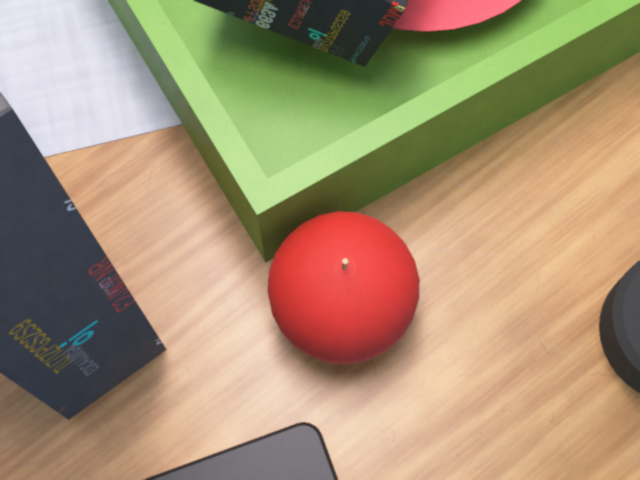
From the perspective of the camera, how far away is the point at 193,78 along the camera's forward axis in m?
0.518

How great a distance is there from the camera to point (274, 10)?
1.782ft

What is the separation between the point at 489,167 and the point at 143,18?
19.6 centimetres

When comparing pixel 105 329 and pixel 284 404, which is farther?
pixel 284 404

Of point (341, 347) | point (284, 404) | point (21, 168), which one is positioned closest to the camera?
point (21, 168)

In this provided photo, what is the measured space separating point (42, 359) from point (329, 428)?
6.22 inches

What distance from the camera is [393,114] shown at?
1.679ft

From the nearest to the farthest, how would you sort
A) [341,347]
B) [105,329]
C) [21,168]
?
[21,168]
[105,329]
[341,347]

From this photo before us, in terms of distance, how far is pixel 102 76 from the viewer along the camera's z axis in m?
0.600

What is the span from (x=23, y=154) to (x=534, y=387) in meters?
0.325

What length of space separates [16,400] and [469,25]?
0.312m

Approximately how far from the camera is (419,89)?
0.595 meters

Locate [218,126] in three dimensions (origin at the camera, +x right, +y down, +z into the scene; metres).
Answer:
(-0.047, -0.053, 0.510)

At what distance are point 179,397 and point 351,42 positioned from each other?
197 millimetres

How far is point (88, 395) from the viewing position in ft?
1.735

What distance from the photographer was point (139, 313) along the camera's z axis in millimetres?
478

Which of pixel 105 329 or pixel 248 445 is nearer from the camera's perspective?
pixel 105 329

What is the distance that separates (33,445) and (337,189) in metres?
0.195

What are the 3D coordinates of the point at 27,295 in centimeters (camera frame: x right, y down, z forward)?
(-10.2, 1.9, 38.3)

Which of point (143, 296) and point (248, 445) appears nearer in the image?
point (248, 445)

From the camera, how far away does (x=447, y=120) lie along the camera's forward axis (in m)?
0.527

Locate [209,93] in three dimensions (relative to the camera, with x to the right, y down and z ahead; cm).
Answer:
(-5.2, -6.9, 51.6)

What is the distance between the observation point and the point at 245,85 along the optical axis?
23.47 inches
